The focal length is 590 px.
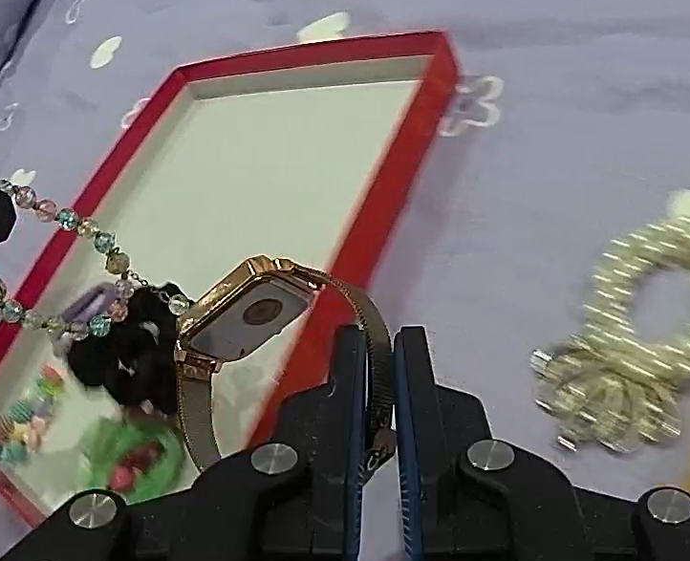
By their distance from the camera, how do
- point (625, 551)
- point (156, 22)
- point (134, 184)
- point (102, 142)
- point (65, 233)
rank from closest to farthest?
1. point (625, 551)
2. point (65, 233)
3. point (134, 184)
4. point (102, 142)
5. point (156, 22)

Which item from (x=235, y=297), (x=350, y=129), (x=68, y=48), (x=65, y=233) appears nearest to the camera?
(x=235, y=297)

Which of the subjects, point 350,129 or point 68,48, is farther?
point 68,48

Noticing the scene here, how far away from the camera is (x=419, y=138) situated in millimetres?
257

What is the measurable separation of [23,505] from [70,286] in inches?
5.69

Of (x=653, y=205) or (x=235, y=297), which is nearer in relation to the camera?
(x=235, y=297)

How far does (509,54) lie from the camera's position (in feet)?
0.89

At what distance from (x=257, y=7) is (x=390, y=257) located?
269 millimetres

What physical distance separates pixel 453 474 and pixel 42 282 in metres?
0.32

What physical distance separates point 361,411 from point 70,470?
0.22 metres

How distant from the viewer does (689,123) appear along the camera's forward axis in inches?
8.00

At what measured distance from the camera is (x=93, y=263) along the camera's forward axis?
342 mm

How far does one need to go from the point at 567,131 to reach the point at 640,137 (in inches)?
1.32

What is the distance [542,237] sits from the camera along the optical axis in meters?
0.21

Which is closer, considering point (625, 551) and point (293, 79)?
point (625, 551)

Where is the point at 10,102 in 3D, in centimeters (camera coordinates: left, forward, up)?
(36.5, 54.2, 17.8)

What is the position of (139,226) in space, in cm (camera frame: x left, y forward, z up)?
(12.5, 34.1, 3.0)

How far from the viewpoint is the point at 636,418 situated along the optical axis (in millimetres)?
162

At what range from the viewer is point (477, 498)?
79mm

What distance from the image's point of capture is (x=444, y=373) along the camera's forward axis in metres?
0.20

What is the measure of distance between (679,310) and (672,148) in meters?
0.07

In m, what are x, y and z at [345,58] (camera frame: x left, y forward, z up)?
(0.000, 0.313, 0.124)

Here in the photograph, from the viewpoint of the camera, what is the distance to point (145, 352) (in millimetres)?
239
